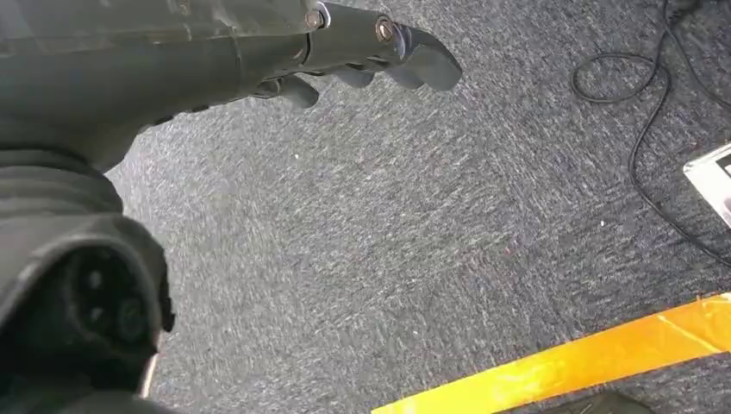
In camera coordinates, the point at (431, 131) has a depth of 25.7 in.
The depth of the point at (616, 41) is 20.1 in.
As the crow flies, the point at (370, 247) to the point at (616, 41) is 19.7 in.
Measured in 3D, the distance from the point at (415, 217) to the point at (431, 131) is 6.1 in.
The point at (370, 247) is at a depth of 27.6 in.
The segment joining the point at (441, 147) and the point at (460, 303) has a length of 10.3 in.
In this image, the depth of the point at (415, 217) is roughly 25.7 in.
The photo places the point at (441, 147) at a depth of 25.1 in.
